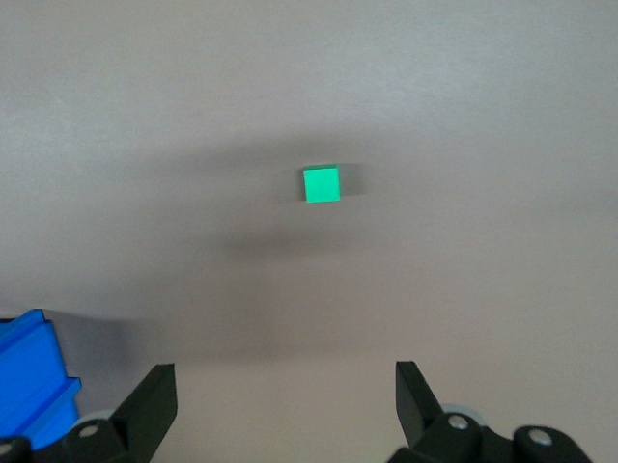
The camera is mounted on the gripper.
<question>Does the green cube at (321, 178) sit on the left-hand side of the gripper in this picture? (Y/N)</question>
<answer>N</answer>
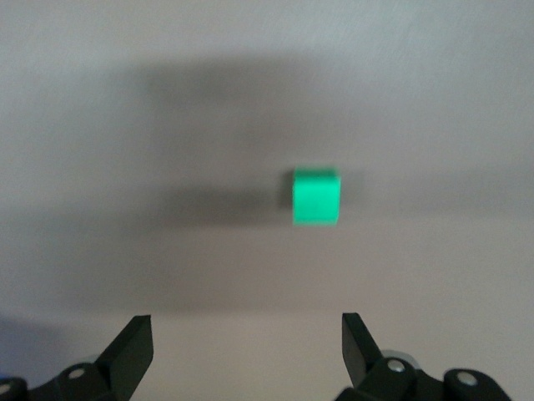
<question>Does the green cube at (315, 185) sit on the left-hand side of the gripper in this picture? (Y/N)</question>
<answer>N</answer>
